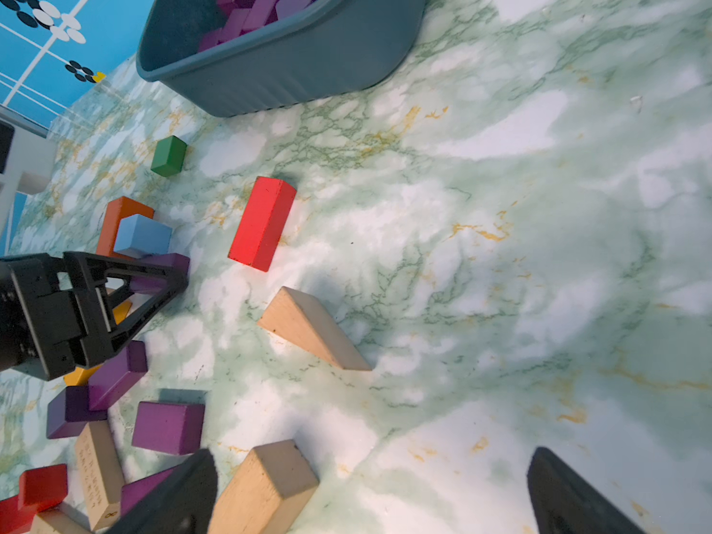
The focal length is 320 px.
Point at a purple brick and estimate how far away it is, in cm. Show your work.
Position in the image: (122, 370)
Edge pixels: (88, 403), (145, 349)
Size in pixels = sqrt((145 - 88)**2 + (403 - 349)**2) = 79 px
Real size ~ 6.7 cm
Distance from the camera = focal length * real size / size in pixels = 320 * 6.7 / 79 = 27.1 cm
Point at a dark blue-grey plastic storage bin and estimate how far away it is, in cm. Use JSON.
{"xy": [333, 49], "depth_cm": 18.6}
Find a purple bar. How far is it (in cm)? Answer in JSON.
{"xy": [144, 285], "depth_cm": 25.7}
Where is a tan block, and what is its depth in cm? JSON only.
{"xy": [269, 490], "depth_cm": 14.8}
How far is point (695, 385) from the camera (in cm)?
11.4
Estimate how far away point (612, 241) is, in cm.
13.6
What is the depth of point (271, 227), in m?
0.220
